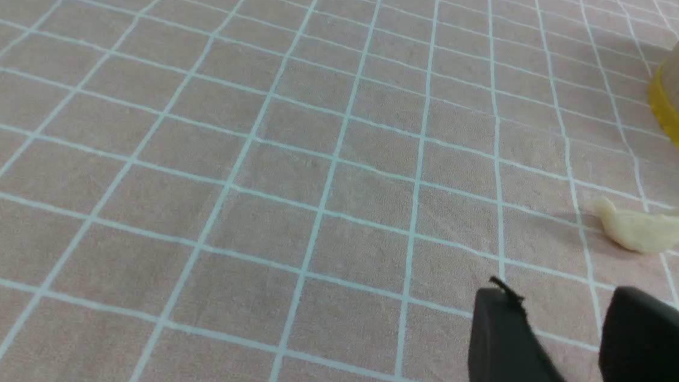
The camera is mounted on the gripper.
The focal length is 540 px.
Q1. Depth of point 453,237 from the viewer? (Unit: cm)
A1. 27.8 cm

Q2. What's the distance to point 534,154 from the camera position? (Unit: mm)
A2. 343 mm

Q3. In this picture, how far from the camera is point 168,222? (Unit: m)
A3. 0.242 m

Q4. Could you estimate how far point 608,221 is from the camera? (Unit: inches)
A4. 12.0 in

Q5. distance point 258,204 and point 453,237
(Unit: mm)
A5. 101 mm

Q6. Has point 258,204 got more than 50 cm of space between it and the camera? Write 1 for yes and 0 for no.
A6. 0

